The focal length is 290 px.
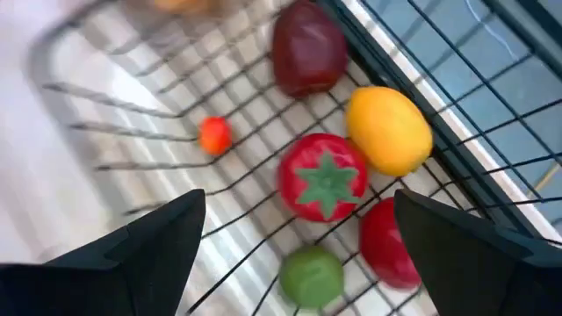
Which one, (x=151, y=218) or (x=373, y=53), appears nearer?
(x=151, y=218)

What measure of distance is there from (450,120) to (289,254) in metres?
0.176

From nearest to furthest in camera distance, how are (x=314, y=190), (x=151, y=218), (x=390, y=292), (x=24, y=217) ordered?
(x=151, y=218) → (x=314, y=190) → (x=390, y=292) → (x=24, y=217)

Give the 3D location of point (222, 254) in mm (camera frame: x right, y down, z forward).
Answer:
(-50, 88, 253)

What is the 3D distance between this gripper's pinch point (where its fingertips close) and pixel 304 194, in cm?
8.9

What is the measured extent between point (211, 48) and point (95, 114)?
0.131 metres

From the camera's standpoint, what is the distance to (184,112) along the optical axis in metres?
0.274

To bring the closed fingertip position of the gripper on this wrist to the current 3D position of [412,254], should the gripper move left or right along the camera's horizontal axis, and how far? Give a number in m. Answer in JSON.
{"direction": "right", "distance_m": 0.036}

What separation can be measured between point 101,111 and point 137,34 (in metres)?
0.087

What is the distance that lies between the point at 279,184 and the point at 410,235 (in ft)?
0.405

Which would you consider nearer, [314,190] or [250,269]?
[314,190]

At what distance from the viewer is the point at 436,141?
23.9cm

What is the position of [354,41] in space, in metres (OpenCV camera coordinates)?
(0.068, -0.104, 0.258)

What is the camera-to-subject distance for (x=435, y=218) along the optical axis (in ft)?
0.280

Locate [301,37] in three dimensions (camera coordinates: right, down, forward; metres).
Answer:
(0.017, -0.090, 0.217)

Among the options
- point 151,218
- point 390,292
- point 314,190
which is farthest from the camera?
point 390,292

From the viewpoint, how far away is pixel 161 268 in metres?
0.073

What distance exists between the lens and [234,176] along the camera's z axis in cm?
26.3

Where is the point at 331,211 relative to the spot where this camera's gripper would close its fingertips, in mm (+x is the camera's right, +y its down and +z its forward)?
(26, 20, 89)

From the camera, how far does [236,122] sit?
0.270 meters

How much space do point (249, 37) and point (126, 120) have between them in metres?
0.146

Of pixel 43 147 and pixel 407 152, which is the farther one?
pixel 43 147

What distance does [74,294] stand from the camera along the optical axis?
0.151 ft

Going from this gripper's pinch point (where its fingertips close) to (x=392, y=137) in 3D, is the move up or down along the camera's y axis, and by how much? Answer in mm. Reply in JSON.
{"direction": "up", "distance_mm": 32}

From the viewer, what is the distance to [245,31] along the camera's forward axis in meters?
0.285

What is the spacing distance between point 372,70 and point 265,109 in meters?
0.103

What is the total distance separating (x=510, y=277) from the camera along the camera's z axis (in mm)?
62
